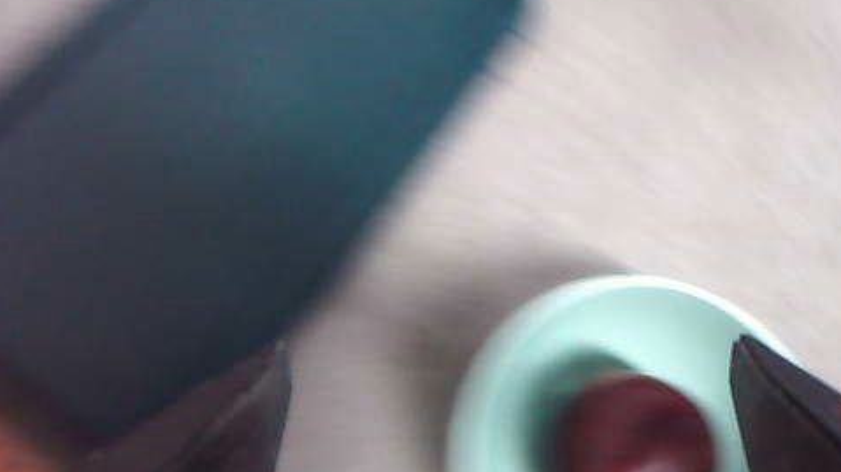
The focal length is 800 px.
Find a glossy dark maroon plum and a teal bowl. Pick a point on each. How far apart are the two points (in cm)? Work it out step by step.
Glossy dark maroon plum: at (634, 450), depth ≈ 24.8 cm
Teal bowl: at (666, 328), depth ≈ 31.0 cm
Gap in the image plane ≈ 3.3 cm
Depth gap = 31.0 - 24.8 = 6.2 cm
Total distance = sqrt(gap in the image plane^2 + depth gap^2) = sqrt(3.3^2 + 6.2^2) = 7.0 cm
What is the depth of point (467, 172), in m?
0.339
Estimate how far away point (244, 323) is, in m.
0.302
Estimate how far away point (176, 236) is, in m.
0.313
